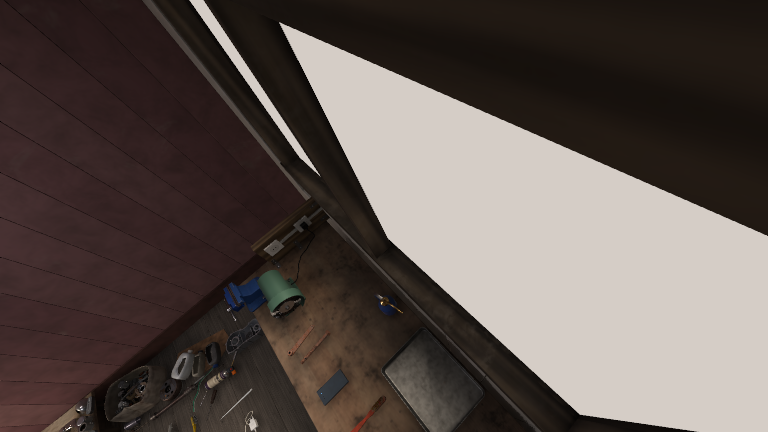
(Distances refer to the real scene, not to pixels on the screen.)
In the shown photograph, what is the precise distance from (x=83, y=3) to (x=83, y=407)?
265.5cm

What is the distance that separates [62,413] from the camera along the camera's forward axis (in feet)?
7.431

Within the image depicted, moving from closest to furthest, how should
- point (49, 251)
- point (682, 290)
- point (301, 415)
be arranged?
point (682, 290)
point (49, 251)
point (301, 415)

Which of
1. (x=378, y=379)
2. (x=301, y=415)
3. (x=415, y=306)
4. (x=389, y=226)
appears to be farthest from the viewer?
(x=301, y=415)

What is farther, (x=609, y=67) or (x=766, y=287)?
(x=766, y=287)

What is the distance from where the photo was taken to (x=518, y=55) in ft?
0.295

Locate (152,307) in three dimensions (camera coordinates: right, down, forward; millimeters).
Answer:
(-1803, 713, 2256)

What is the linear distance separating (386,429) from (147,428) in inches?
89.09

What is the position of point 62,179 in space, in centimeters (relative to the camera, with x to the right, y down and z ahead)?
(-166.0, -18.8, 149.6)

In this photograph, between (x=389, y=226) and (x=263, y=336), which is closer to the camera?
(x=389, y=226)

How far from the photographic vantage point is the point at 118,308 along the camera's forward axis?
2081 millimetres

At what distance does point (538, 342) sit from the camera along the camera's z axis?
0.564 metres

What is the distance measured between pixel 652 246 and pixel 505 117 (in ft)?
0.624

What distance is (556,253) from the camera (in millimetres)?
311

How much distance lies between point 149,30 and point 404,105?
1.742m

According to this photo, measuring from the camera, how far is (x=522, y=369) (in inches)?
30.45

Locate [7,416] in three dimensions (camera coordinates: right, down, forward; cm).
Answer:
(-259.7, 138.3, 199.8)

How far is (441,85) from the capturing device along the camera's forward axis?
4.99 inches

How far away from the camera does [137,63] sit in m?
1.435

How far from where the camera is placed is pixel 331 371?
1.303 m

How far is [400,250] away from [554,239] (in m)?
0.762

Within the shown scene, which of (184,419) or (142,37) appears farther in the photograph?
(184,419)

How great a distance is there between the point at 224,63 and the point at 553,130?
4.020ft
